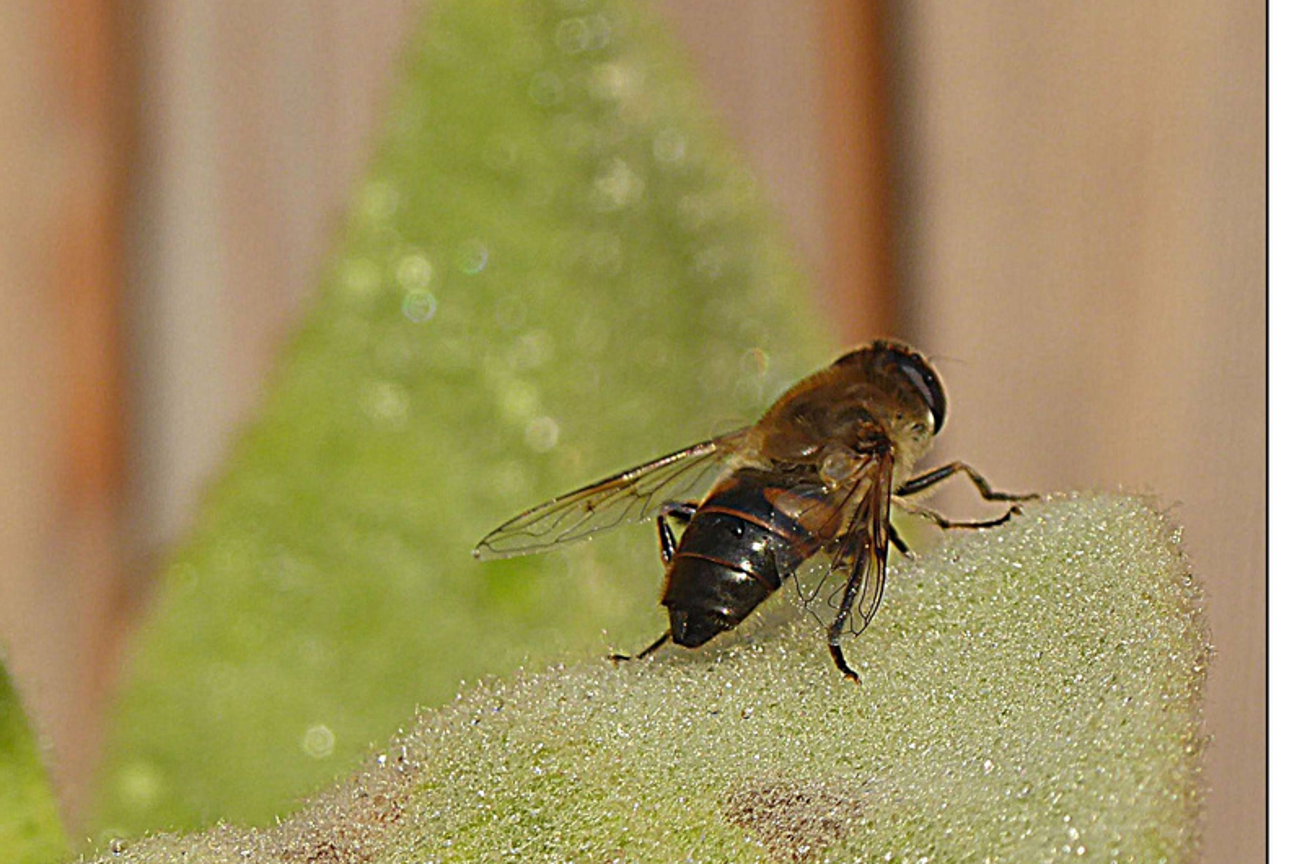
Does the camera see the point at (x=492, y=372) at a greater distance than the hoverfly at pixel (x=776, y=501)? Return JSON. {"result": true}
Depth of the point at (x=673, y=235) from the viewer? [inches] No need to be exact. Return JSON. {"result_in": 4}
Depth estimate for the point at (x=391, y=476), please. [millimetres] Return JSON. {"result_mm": 107}
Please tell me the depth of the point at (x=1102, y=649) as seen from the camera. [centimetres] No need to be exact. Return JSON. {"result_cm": 6}
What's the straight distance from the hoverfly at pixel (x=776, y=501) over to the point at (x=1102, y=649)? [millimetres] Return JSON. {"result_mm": 23}
